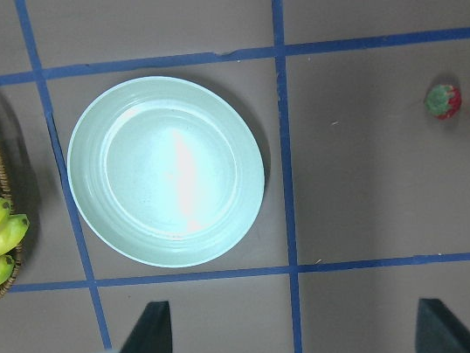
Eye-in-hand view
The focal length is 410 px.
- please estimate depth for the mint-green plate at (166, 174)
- 42.7 cm
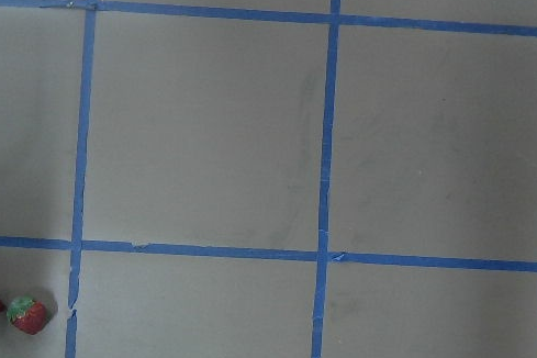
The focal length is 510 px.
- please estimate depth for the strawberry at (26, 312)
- 47.3 cm
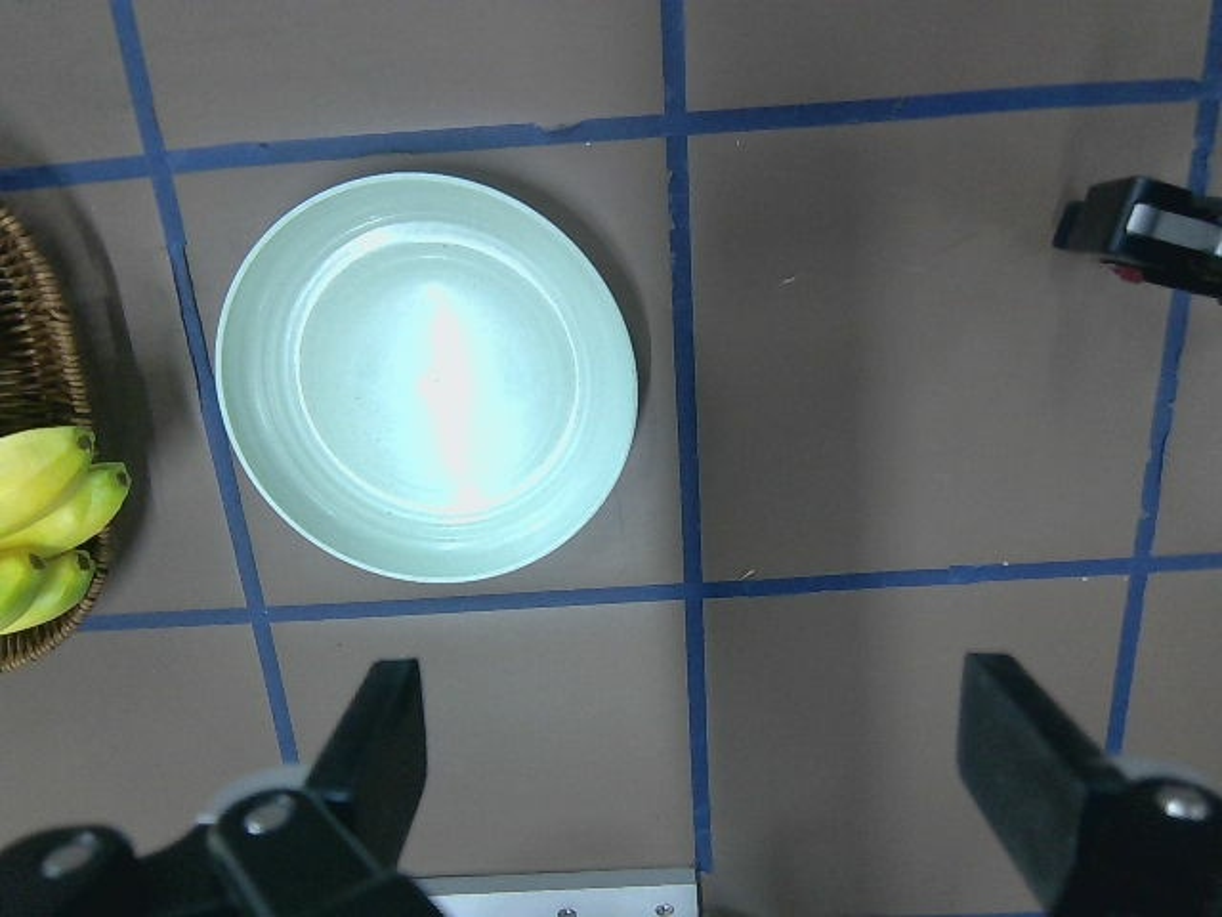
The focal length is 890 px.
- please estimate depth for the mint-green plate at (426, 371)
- 43.4 cm
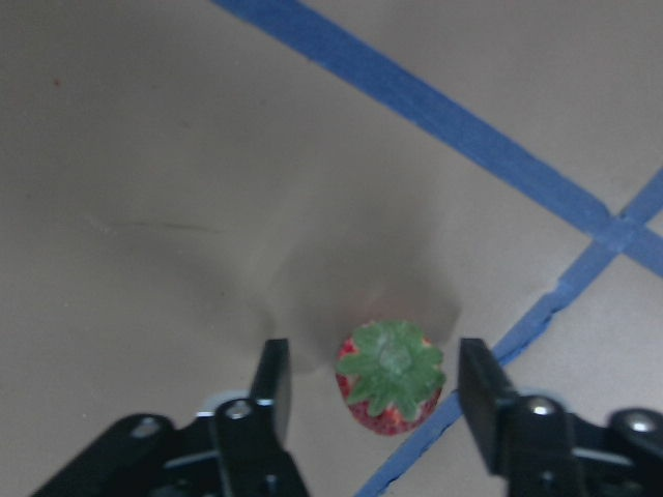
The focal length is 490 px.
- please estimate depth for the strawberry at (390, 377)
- 12.8 cm
